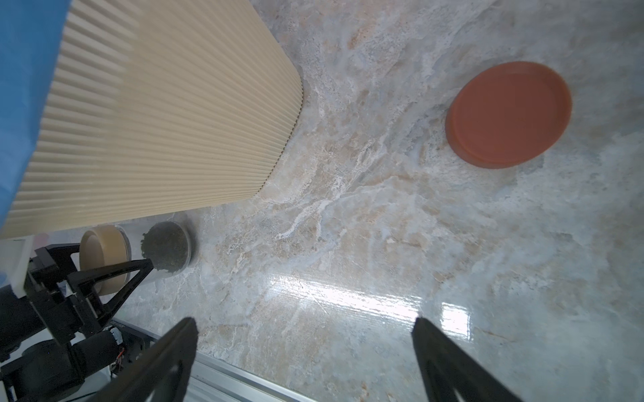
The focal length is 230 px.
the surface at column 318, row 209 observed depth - 285 millimeters
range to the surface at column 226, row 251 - 349 millimeters
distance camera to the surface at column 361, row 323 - 267 millimeters
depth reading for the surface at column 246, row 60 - 183 millimeters
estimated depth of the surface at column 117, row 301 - 270 millimeters
